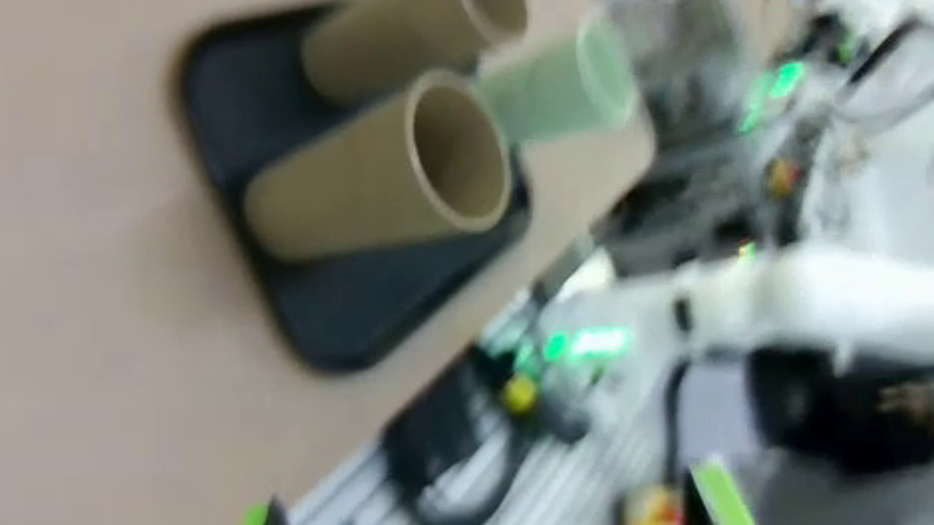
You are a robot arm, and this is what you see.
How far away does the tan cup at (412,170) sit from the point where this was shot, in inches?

14.4 in.

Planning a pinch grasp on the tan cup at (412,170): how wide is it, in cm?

About 7.6 cm across.

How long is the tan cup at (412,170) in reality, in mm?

Around 163 mm long.

